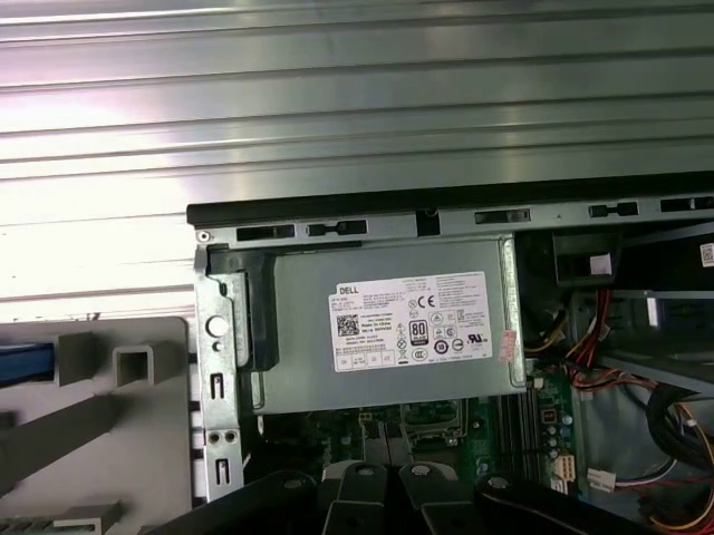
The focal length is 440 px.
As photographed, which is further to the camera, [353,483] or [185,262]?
[185,262]

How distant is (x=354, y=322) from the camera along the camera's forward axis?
214 millimetres

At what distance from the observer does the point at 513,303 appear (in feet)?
0.711

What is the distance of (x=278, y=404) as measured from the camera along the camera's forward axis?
0.212 m

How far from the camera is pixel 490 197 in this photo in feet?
0.684

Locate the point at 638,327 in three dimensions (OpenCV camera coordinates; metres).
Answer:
(0.234, 0.045, 0.364)

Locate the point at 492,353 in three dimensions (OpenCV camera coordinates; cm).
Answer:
(6.6, 3.9, 21.6)

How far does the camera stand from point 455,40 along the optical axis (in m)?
0.387

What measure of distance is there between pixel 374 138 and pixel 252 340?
24.1 centimetres

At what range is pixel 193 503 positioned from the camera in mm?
360

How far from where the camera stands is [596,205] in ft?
0.690

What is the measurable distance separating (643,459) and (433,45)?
1.310 ft

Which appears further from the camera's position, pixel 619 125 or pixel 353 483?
pixel 619 125

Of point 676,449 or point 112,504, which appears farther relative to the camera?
point 112,504

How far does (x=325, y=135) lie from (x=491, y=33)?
175 mm

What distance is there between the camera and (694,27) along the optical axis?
395mm

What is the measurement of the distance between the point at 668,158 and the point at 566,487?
0.297 metres
